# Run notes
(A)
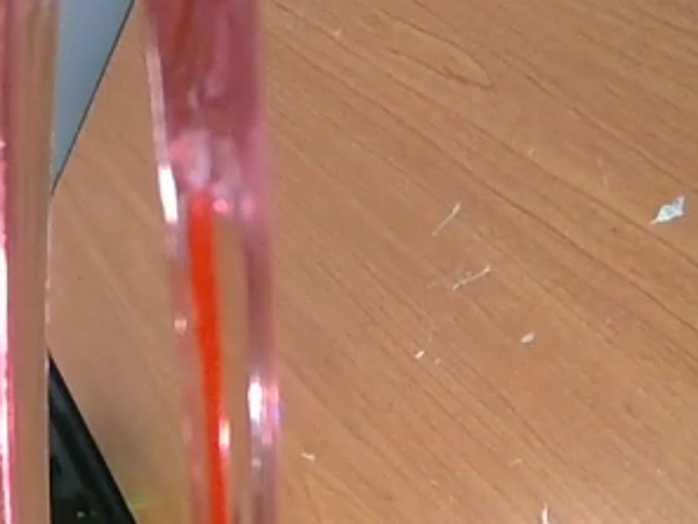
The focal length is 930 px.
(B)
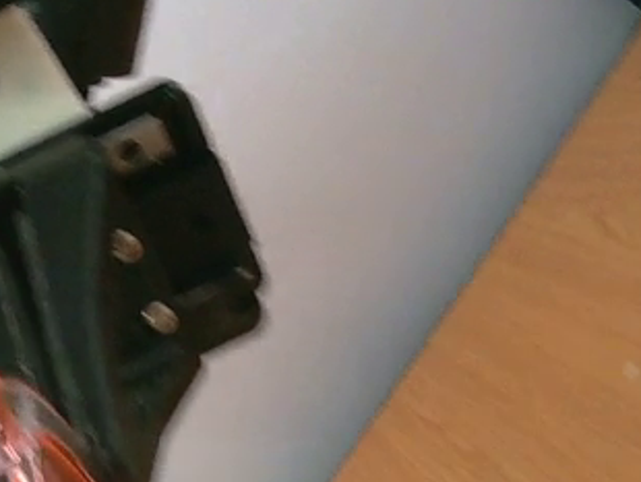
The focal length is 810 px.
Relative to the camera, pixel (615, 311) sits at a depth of 52.6 cm.
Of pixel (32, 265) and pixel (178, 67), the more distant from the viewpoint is pixel (178, 67).
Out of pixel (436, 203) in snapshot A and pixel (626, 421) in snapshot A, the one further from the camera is pixel (436, 203) in snapshot A.
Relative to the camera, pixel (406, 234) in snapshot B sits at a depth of 76.1 cm.
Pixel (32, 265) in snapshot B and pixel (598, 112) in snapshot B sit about 59.5 cm from each other.
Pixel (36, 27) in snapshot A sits 9.4 cm from the camera.
